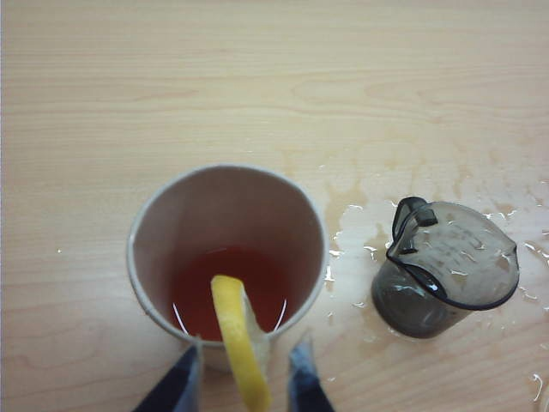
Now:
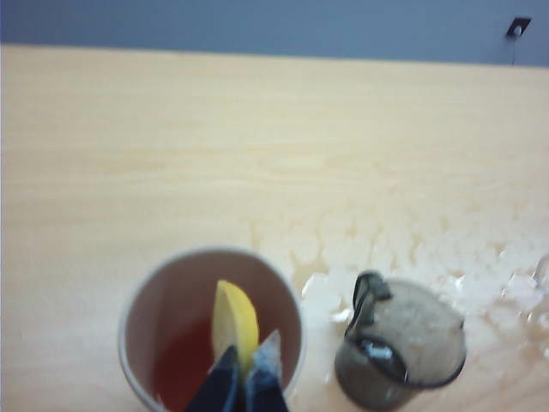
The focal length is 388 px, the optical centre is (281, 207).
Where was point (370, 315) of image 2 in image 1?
[410, 242]
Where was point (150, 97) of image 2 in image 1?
[179, 24]
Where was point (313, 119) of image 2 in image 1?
[351, 46]
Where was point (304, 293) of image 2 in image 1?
[339, 223]
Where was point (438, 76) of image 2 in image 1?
[491, 0]
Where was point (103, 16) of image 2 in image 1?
out of view
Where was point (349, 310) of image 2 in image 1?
[387, 239]
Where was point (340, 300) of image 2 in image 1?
[377, 231]
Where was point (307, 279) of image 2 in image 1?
[343, 209]
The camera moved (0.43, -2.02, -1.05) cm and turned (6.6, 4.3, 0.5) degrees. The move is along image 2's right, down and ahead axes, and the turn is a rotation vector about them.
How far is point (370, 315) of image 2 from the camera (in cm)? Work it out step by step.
Same point in image 1: (410, 242)
Lens distortion: small
Corrected for the turn = (410, 242) rotated by (-6.6, -4.3, -0.5) degrees = (381, 285)
Disparity in y = 285 - 315 = -30 px
Pixels from centre = 285 - 207 = 78 px
Depth = (focal length * move down - pixels from centre * move ahead) / disparity = (388 * (-2.02) - 78 * (-1.05)) / (-30) = (-783.76 - (-81.9)) / (-30) = -701.86 / (-30) = 23.4 cm
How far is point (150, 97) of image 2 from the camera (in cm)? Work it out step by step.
Same point in image 1: (179, 24)
Lens distortion: small
Corrected for the turn = (179, 24) rotated by (-6.6, -4.3, -0.5) degrees = (151, 74)
Disparity in y = 74 - 97 = -23 px
Pixels from centre = 74 - 207 = -133 px
Depth = (focal length * move down - pixels from centre * move ahead) / disparity = (388 * (-2.02) - (-133) * (-1.05)) / (-23) = (-783.76 - 139.65) / (-23) = -923.41 / (-23) = 40.1 cm
